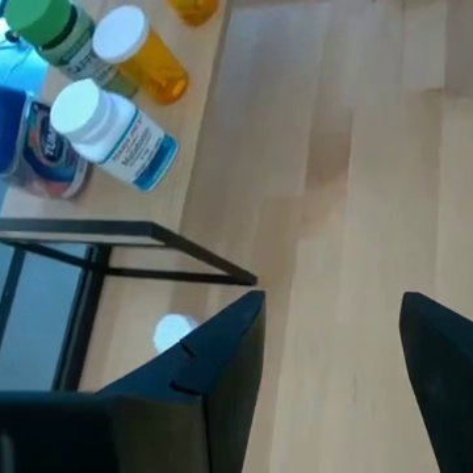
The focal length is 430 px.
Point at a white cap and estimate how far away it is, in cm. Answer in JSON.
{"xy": [78, 109], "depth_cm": 26.7}
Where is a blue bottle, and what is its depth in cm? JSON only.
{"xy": [5, 135], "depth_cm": 29.2}
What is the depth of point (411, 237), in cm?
40.8
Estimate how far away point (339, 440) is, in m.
0.376
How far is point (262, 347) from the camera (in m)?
0.100
